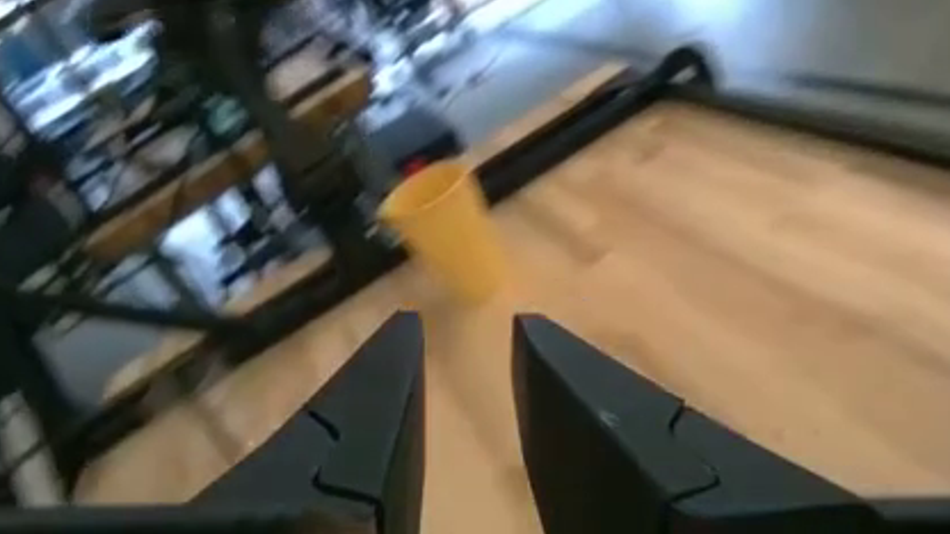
open gripper how much for the yellow cup near (435, 211)? Measure in mm. Digits only.
72
The yellow cup near (435, 211) — real length? Measure in mm. Digits only.
125
How far is the yellow cup near (435, 211) from where the picture was taken? Measure in mm. Digits only.
611
